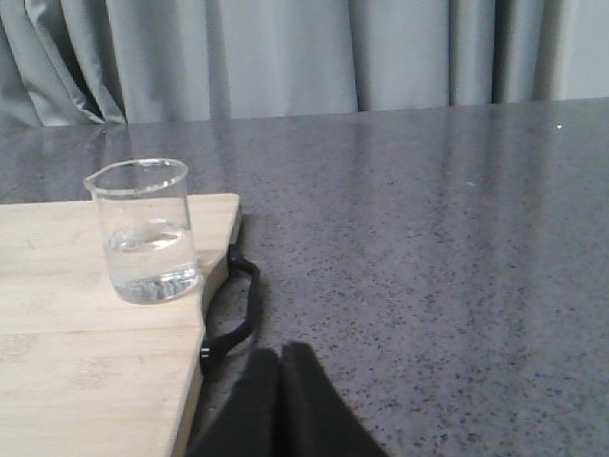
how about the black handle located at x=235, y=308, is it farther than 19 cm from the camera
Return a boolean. true
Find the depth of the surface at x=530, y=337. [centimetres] 28 cm
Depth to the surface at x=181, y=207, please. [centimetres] 28 cm
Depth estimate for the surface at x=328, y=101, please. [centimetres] 73 cm
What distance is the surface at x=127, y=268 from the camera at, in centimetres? 28 cm
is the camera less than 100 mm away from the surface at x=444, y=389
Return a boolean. false
